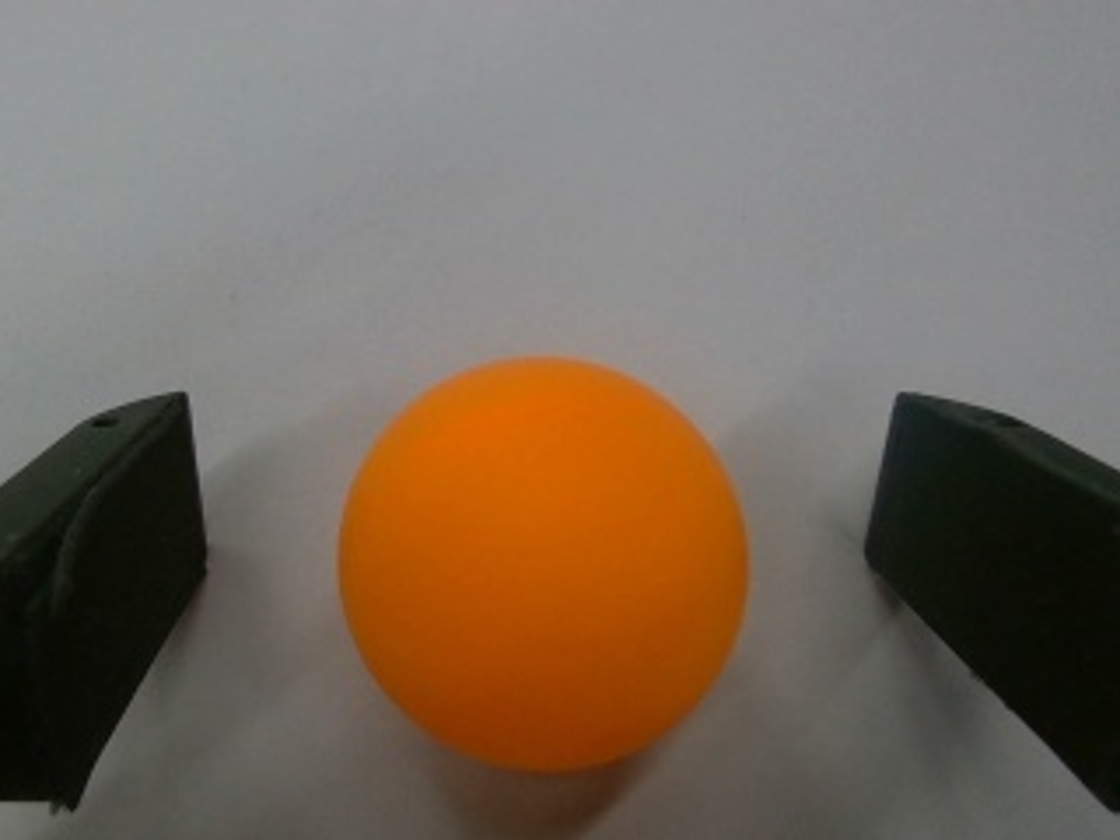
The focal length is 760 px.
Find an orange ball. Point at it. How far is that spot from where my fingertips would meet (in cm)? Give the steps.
Where the fingertips would meet: pixel (523, 433), depth: about 11.2 cm
Orange ball: pixel (551, 610), depth: about 6.5 cm
Ahead = object depth - fingertip depth = 6.5 - 11.2 = -4.7 cm
Right of the fingertips: about -0.2 cm
Down from the fingertips: about 1.4 cm
Total distance = sqrt(ahead^2 + right^2 + down^2) = sqrt((-4.7)^2 + (-0.2)^2 + 1.4^2) = 4.9 cm
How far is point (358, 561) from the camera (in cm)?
7.2
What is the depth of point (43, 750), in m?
0.061
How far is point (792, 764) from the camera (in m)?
0.087
